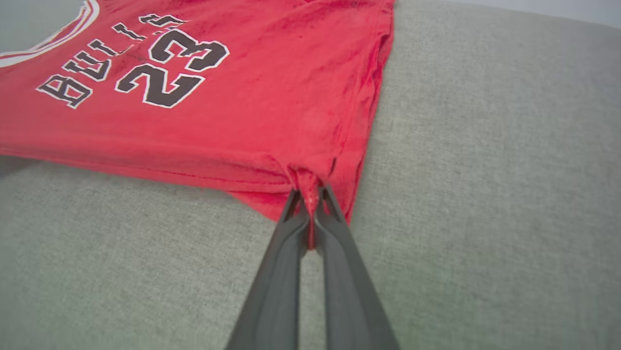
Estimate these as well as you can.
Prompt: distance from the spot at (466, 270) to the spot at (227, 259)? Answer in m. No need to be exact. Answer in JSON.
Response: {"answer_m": 0.13}

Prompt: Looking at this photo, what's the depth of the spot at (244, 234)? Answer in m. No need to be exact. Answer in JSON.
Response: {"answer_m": 0.14}

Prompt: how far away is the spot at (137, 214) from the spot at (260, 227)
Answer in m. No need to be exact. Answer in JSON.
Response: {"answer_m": 0.09}

